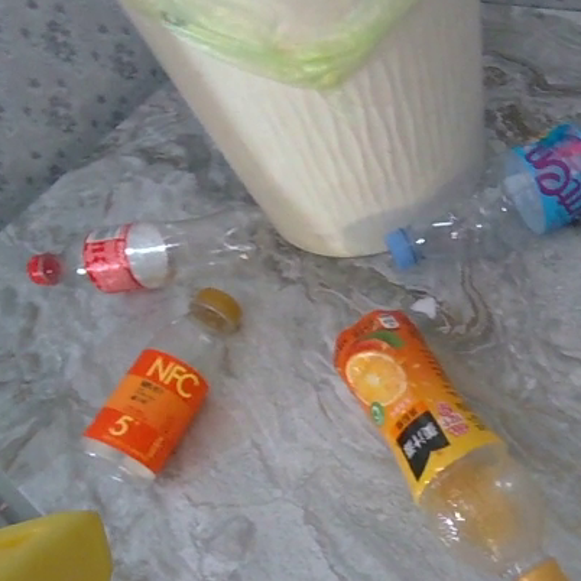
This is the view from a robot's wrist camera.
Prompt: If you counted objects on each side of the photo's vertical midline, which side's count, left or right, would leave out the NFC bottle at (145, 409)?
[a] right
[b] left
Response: [a] right

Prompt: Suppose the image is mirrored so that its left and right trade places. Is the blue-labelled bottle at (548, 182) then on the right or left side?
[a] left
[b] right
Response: [a] left

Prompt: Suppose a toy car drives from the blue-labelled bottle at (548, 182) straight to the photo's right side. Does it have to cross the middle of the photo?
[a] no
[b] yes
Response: [a] no

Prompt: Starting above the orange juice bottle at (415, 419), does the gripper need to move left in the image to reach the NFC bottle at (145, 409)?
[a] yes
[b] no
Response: [a] yes

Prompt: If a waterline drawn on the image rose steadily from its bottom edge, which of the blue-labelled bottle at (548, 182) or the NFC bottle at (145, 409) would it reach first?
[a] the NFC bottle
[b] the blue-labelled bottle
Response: [a] the NFC bottle

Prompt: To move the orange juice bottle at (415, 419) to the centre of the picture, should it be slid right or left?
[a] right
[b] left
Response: [b] left

